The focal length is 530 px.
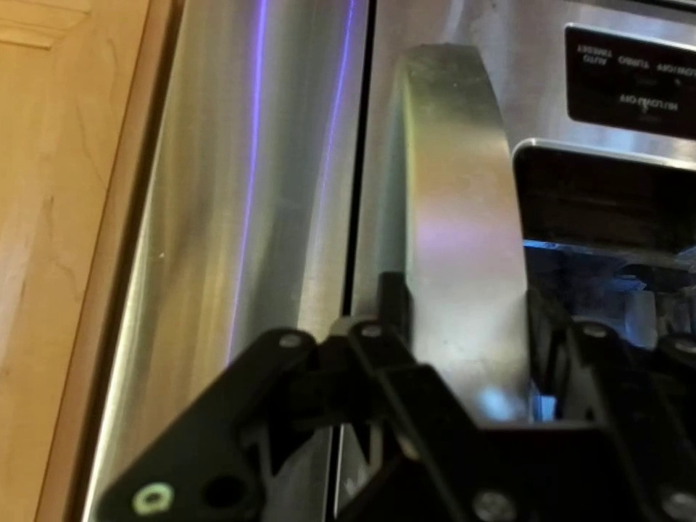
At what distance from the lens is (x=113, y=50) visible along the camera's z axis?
0.285 metres

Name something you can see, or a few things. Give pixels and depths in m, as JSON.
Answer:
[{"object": "handle", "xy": [462, 211], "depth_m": 0.155}]

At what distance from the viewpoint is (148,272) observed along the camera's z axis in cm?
19.4

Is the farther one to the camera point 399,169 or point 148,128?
point 148,128

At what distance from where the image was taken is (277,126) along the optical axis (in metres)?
0.202

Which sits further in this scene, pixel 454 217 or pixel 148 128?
pixel 148 128

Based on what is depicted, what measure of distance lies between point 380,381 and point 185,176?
5.21 inches

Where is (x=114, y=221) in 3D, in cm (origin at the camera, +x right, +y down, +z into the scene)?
(-11.2, -1.9, 25.9)

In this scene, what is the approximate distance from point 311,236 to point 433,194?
52mm

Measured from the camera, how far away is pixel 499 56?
221 mm

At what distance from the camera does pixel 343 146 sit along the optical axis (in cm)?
19.9

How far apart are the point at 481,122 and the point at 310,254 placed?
73 mm

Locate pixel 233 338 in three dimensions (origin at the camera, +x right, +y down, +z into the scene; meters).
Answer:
(-0.039, 0.027, 0.182)

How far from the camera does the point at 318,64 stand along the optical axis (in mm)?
209

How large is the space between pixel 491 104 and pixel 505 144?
2.1 cm

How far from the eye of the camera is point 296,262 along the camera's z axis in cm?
18.8

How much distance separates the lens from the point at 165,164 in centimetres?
20.1

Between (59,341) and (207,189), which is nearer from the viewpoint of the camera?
(207,189)
